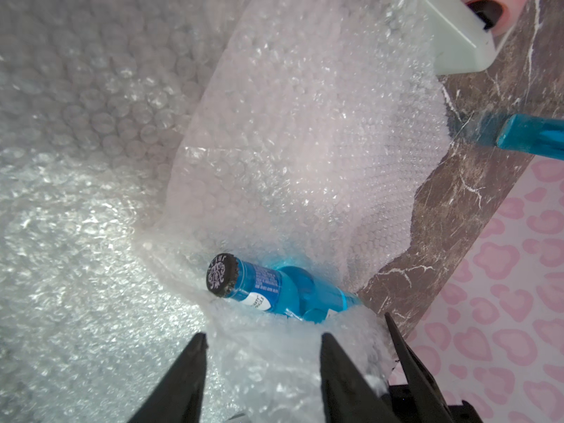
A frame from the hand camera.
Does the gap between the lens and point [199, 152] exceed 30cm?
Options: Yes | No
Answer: No
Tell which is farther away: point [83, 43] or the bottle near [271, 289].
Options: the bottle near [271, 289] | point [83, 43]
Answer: the bottle near [271, 289]
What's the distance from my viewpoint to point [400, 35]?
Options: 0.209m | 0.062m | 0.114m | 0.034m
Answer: 0.209m
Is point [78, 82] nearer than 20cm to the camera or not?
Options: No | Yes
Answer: Yes
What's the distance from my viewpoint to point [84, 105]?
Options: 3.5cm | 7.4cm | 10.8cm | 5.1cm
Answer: 10.8cm
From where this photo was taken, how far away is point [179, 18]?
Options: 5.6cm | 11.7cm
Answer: 11.7cm
